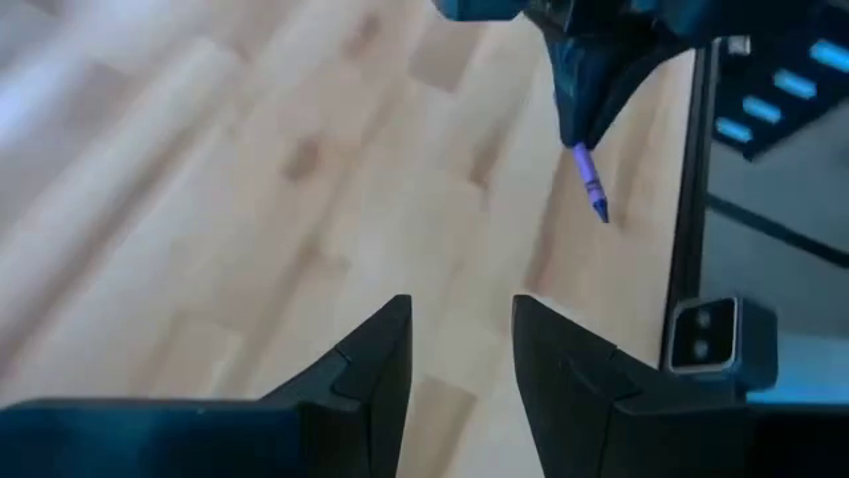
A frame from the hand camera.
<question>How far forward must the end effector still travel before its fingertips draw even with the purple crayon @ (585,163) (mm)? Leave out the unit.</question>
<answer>146</answer>
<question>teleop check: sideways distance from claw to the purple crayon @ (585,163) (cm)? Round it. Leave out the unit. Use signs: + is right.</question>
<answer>+8</answer>
